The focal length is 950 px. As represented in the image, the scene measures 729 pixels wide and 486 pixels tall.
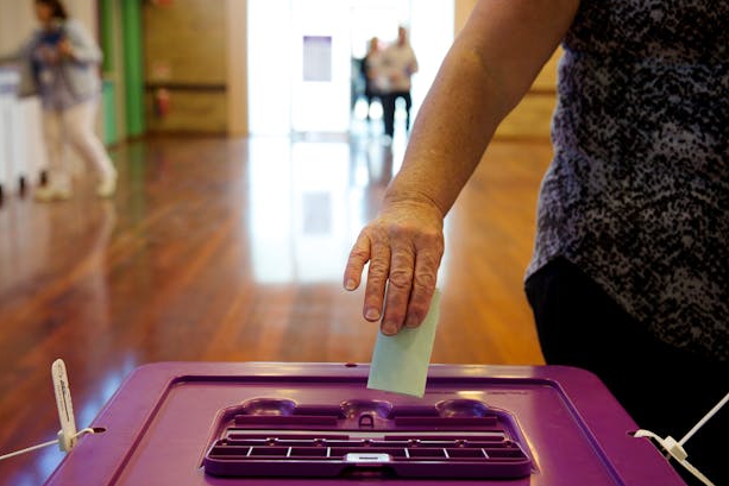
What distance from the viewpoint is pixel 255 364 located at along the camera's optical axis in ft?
3.68

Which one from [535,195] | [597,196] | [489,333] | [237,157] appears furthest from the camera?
[237,157]

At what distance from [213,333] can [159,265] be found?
1261mm

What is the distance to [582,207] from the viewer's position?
47.1 inches

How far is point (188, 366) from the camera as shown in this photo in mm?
1095

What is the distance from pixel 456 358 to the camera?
3.16 m

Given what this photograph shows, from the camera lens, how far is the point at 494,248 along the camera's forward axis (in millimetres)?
5187

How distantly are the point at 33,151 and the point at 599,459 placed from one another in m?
7.50

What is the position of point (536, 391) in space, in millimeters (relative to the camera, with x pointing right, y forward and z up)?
(191, 1048, -165)

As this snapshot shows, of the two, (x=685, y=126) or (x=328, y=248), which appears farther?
(x=328, y=248)

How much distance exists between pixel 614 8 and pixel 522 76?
13 centimetres

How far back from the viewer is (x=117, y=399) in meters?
0.99

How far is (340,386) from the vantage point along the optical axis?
1066mm

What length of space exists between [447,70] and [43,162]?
745 cm

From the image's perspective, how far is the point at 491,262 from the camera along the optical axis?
4.83m

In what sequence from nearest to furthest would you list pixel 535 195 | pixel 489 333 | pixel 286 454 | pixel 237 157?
pixel 286 454
pixel 489 333
pixel 535 195
pixel 237 157

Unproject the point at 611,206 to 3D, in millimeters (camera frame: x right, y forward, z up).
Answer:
(305, 1165, 45)

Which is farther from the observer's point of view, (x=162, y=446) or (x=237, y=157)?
(x=237, y=157)

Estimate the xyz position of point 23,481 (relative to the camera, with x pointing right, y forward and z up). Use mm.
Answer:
(-781, 2166, -547)

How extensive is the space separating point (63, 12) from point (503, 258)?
12.4 ft

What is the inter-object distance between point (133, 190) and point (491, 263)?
11.8 feet

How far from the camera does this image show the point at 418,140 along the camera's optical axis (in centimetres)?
103

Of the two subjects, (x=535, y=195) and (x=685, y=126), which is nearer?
(x=685, y=126)
